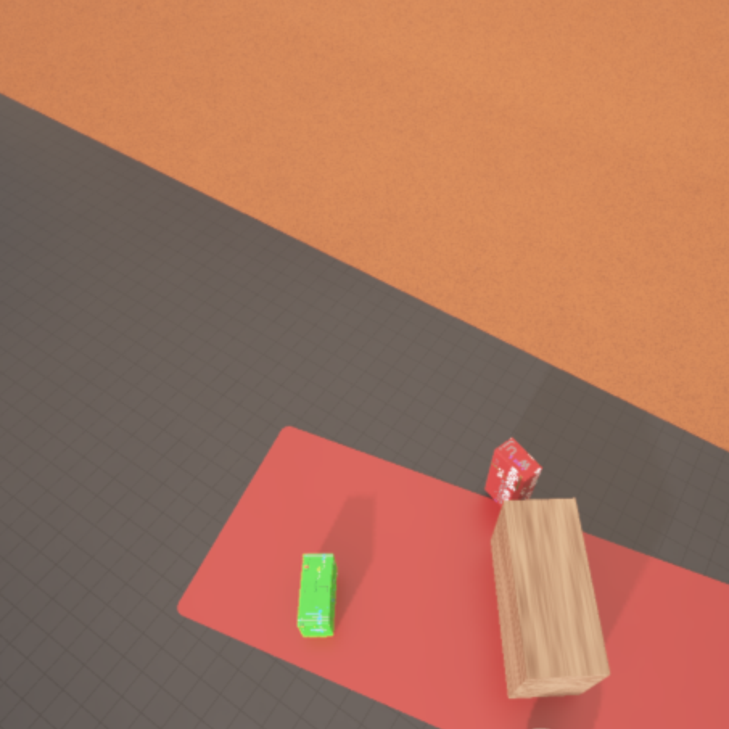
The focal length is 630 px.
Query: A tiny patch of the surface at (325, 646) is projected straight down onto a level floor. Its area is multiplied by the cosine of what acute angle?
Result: ~0 degrees
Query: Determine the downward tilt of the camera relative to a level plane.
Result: ~54 degrees
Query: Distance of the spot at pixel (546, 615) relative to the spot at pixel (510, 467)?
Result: ~16 centimeters
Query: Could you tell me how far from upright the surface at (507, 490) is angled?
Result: ~0 degrees
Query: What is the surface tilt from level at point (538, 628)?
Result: ~0 degrees
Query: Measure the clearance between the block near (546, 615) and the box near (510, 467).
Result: ~3 centimeters
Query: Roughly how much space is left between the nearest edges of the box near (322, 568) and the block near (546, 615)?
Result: ~18 centimeters
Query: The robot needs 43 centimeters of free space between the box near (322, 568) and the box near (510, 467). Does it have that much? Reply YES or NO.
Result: NO
